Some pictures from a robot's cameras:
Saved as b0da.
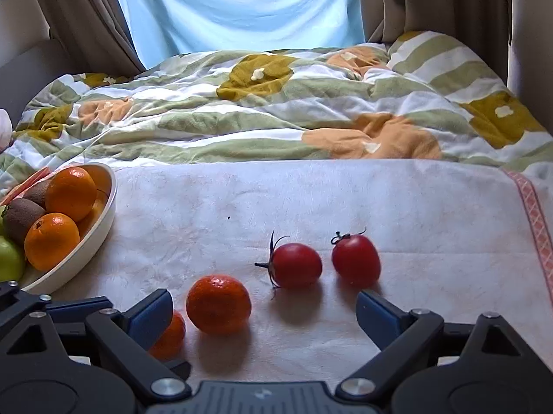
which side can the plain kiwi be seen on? Left.
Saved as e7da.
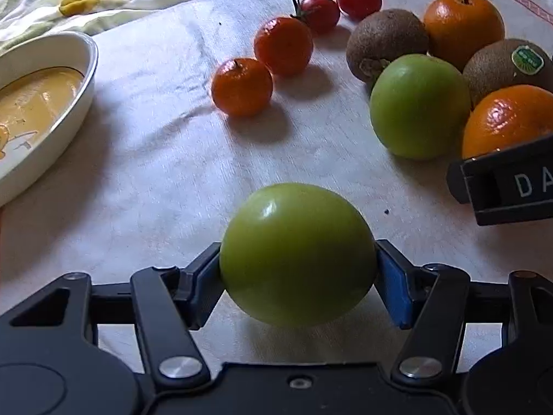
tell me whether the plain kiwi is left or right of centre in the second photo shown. Right.
